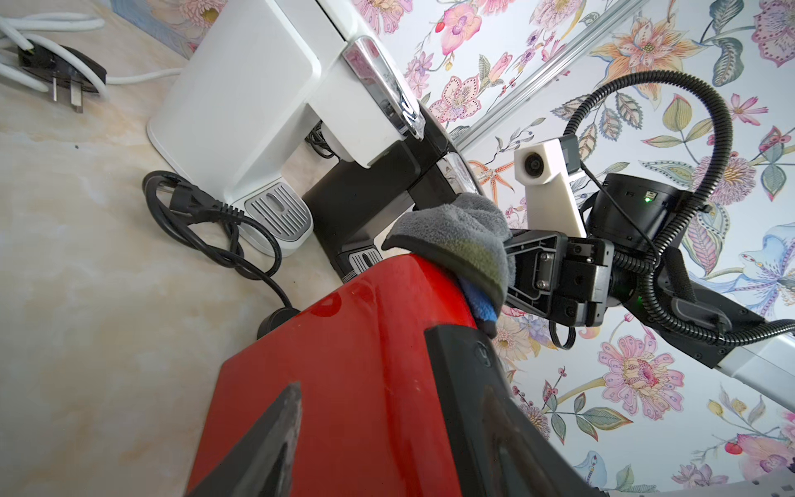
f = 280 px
Does the white machine near column 291, row 63 sit on the left-hand side of the gripper in this picture?
Answer:
yes
Are the gripper fingertips closer than 2 inches to the grey cloth near column 456, row 233?
Answer:
no
How far must the jaws travel forward to reach the level of the white machine near column 291, row 63? No need to be exact. Spell it out.
Answer:
nine inches
